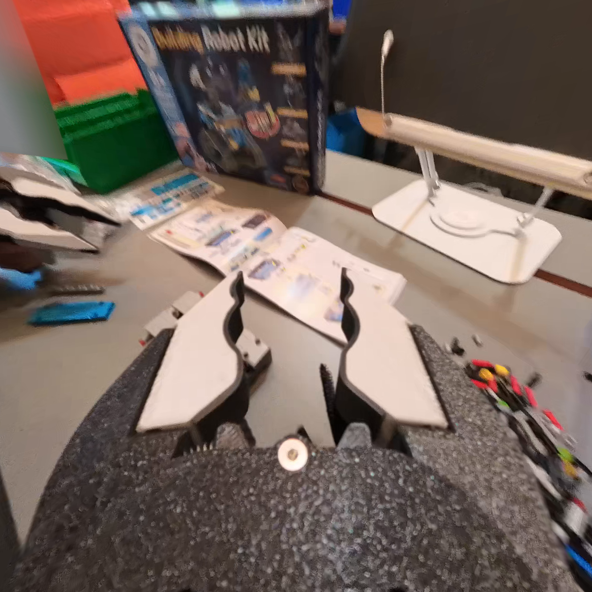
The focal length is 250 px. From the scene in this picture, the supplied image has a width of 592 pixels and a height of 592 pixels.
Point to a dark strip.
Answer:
(78,289)

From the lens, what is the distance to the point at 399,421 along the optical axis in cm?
6.1

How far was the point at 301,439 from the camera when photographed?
19.9 centimetres

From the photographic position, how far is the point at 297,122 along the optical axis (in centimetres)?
35.7

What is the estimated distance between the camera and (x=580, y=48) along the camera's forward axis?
18.9 centimetres

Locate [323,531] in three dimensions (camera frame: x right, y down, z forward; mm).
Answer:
(5, 39, 42)

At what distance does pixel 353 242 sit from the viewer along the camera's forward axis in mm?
363

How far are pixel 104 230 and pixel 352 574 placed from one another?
1.586 ft

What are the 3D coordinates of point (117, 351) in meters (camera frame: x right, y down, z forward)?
(-0.189, 0.059, 0.264)

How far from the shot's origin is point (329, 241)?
14.42 inches

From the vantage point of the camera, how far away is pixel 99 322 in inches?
11.37

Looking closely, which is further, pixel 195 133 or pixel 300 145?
pixel 195 133

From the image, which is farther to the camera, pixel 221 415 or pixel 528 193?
pixel 528 193

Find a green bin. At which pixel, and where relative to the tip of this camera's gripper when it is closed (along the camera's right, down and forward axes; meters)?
[112,144], offset (-0.331, -0.258, 0.296)

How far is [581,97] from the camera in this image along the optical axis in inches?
7.61

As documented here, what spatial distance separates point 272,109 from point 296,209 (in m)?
0.143

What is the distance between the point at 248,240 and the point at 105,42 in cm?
62.9

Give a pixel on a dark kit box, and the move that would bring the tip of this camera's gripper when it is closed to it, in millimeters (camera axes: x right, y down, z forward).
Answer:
(243, 105), offset (-79, -274, 225)

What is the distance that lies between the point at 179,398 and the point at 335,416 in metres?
0.179

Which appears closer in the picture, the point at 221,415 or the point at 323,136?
the point at 221,415
